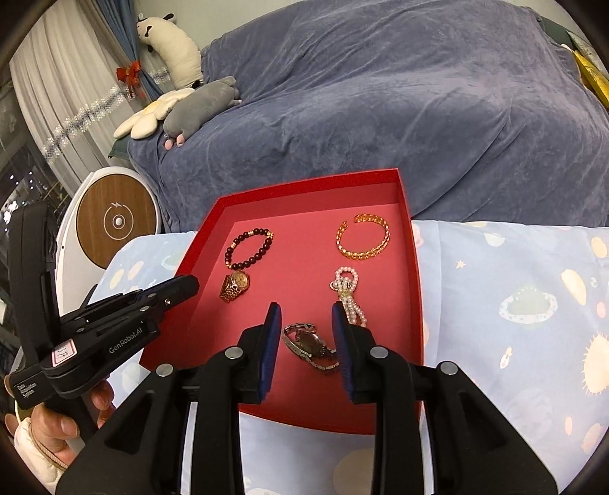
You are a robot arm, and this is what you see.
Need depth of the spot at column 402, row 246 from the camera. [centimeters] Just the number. 22.2
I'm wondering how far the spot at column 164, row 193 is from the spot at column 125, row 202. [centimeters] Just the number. 21.4
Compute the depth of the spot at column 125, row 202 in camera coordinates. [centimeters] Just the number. 83.8
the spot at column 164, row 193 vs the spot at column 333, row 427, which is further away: spot at column 164, row 193
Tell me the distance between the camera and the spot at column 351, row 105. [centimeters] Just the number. 56.2
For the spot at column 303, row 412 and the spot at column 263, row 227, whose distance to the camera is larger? spot at column 263, row 227
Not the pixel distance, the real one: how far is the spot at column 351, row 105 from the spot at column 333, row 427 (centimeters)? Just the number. 69.0
